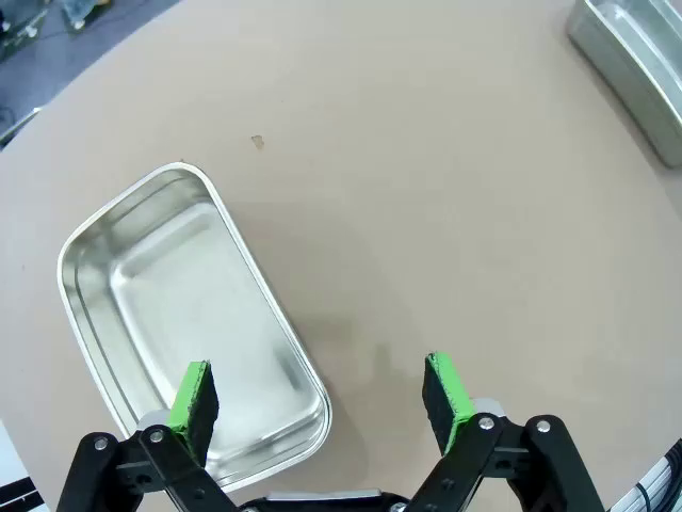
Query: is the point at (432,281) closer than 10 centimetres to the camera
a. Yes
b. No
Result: b
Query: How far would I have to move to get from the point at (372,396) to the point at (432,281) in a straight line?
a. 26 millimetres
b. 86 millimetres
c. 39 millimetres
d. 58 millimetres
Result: b
